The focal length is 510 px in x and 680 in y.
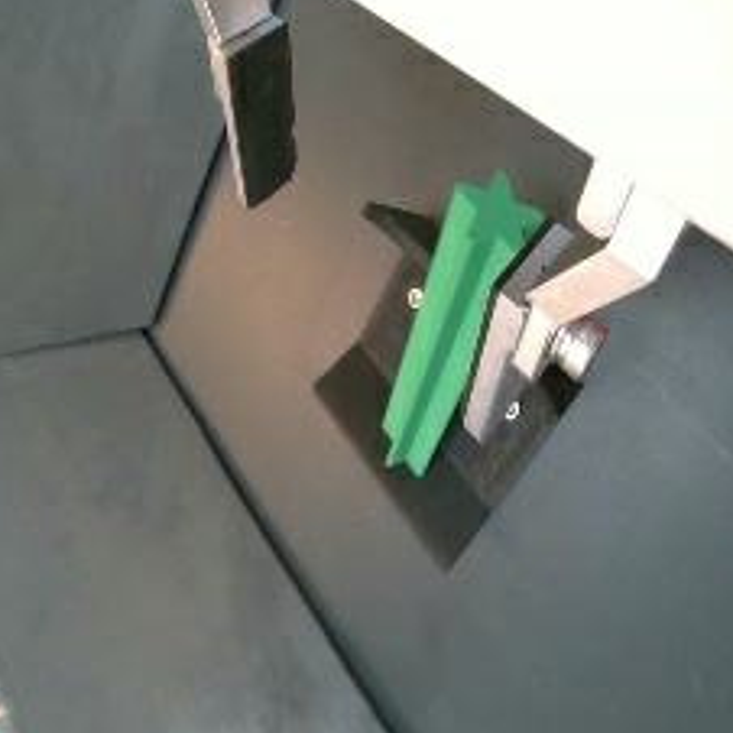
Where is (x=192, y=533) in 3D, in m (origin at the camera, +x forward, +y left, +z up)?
(0.398, 0.140, -0.101)

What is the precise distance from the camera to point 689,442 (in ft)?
0.852

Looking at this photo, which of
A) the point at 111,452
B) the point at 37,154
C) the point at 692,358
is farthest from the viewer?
the point at 111,452

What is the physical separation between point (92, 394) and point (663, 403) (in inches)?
17.02

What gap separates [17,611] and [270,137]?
0.379 m

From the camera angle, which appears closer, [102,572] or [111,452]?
[102,572]

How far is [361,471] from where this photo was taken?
359 mm

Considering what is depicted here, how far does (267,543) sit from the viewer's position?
0.398 m

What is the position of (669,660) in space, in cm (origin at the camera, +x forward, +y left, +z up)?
(27.2, -16.0, -11.7)

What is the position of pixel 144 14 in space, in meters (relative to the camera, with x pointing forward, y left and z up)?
(0.349, 0.157, 0.186)

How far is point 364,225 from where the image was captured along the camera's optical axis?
341mm

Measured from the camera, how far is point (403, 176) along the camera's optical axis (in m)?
0.324

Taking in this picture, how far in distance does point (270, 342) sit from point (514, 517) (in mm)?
200

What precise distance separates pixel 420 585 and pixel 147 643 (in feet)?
0.681

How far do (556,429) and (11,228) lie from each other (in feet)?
1.416

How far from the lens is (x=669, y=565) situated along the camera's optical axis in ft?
0.881

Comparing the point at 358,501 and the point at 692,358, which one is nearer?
the point at 692,358

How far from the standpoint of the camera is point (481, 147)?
299mm

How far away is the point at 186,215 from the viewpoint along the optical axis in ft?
1.355

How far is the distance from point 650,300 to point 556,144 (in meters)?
0.079

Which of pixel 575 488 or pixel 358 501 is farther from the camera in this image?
pixel 358 501

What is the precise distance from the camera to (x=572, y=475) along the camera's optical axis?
28.9 cm

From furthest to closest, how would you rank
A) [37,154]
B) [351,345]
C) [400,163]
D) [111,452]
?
[111,452] → [37,154] → [351,345] → [400,163]
